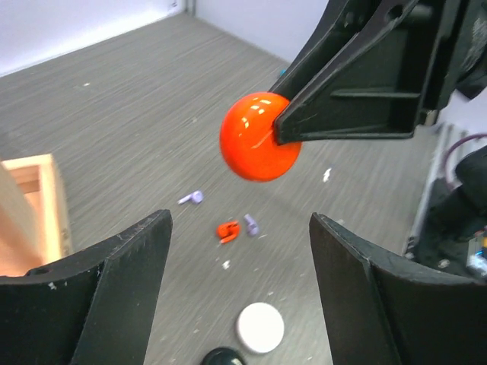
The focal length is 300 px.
Is the purple earbud at (195, 197) located at the right of the gripper, in this picture?
Options: No | Yes
Answer: No
Give me the range from the camera to the purple earbud at (195, 197).
Options: 0.210 m | 0.056 m | 0.108 m | 0.409 m
Answer: 0.409 m
